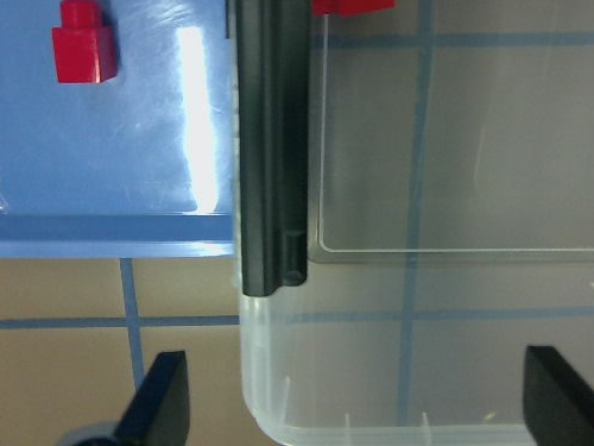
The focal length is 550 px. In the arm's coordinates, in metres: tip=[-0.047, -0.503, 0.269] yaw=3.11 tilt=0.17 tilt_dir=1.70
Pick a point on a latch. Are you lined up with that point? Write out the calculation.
Latch: pixel (271, 102)
Going straight down, the gripper lands at: (317, 135)
Offset right in the picture ~ -0.026 m
Offset up in the picture ~ 0.058 m
Picture right, in the arm's axes = (cos(yaw), sin(yaw)) = (cos(3.11), sin(3.11)) = (-1.000, 0.032)
Picture up, in the arm's axes = (-sin(yaw), cos(yaw)) = (-0.032, -1.000)
Move = offset right * picture right + offset up * picture up = -0.026 * (-1.000, 0.032) + 0.058 * (-0.032, -1.000) = (0.024, -0.059) m
Target = tip + move = (-0.047, -0.503) + (0.024, -0.059) = (-0.023, -0.562) m
Length of the move = sqrt(0.024**2 + (-0.059)**2) = 0.064 m
Lined up (within 0.02 m)? 0.064 >= 0.02, so no
